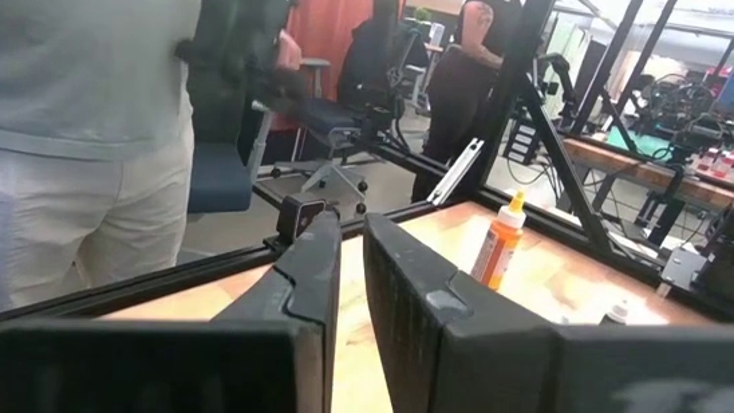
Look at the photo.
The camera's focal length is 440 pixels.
Prompt: A hand reaching in from which edge of the photo is less likely to knock the grey shirt at 59,85, right or left?
[1] right
[2] left
Response: 1

Prompt: Which half of the photo would a careless crop have to discard to lose the orange bottle at 506,227, right or left?
[1] left
[2] right
Response: 2

